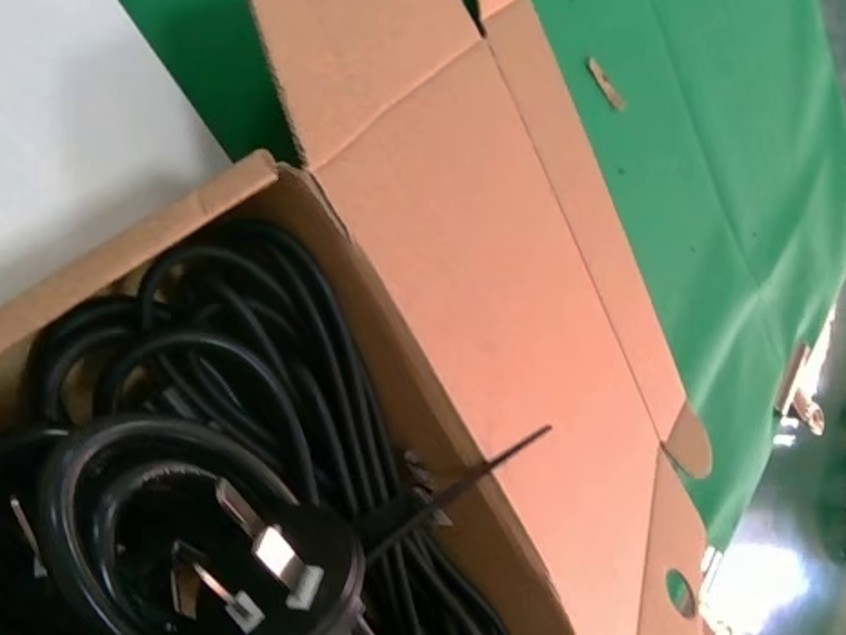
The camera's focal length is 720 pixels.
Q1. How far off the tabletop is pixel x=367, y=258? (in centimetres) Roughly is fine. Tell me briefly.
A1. Measured up from the tabletop, pixel x=367, y=258 is at 6 cm.

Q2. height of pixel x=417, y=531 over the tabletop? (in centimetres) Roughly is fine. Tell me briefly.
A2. Pixel x=417, y=531 is 4 cm above the tabletop.

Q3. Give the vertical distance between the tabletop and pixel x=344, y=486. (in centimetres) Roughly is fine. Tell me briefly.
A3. Relative to the tabletop, the height of pixel x=344, y=486 is 4 cm.

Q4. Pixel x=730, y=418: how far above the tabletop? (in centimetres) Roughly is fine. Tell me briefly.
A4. Pixel x=730, y=418 is 0 cm above the tabletop.

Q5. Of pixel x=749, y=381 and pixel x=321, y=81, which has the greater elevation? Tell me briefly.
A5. The one that's higher is pixel x=321, y=81.

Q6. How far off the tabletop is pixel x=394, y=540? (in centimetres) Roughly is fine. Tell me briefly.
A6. Pixel x=394, y=540 is 4 cm above the tabletop.

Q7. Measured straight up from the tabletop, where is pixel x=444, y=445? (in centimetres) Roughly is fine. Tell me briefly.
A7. Pixel x=444, y=445 is 5 cm above the tabletop.

